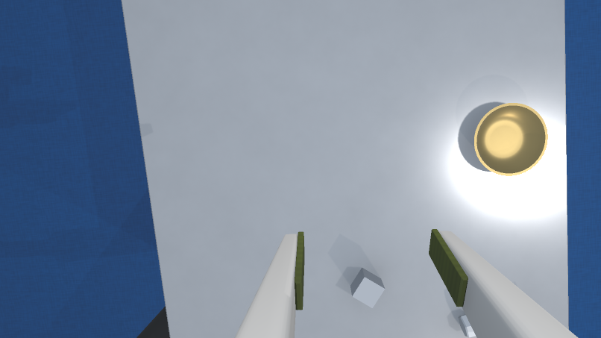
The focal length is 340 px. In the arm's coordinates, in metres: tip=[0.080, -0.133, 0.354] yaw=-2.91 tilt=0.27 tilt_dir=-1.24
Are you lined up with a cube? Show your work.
Cube: at (367, 287)
Going straight down, the gripper lands at: (334, 159)
Error right in the image: about 0.037 m
Error up in the image: about -0.153 m
Image right, in the arm's axes = (cos(yaw), sin(yaw)) = (cos(-2.91), sin(-2.91)) = (-0.973, -0.230)
Image up, in the arm's axes = (-sin(yaw), cos(yaw)) = (0.230, -0.973)
Move = error right * image right + error up * image up = 0.037 * (-0.973, -0.230) + (-0.153) * (0.230, -0.973) = (-0.071, 0.140) m
New position = tip + move = (0.080, -0.133) + (-0.071, 0.140) = (0.009, 0.007) m
Distance to move = sqrt((-0.071)^2 + 0.140^2) = 0.157 m
Lined up (within 0.02 m)? 0.157 >= 0.02, so no
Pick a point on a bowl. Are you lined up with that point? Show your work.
Bowl: at (511, 139)
Going straight down, the gripper lands at: (334, 159)
Error right in the image: about 0.214 m
Error up in the image: about 0.023 m
Image right, in the arm's axes = (cos(yaw), sin(yaw)) = (cos(-2.91), sin(-2.91)) = (-0.973, -0.230)
Image up, in the arm's axes = (-sin(yaw), cos(yaw)) = (0.230, -0.973)
Move = error right * image right + error up * image up = 0.214 * (-0.973, -0.230) + 0.023 * (0.230, -0.973) = (-0.203, -0.072) m
New position = tip + move = (0.080, -0.133) + (-0.203, -0.072) = (-0.123, -0.205) m
Distance to move = sqrt((-0.203)^2 + (-0.072)^2) = 0.215 m
Lined up (within 0.02 m)? 0.215 >= 0.02, so no
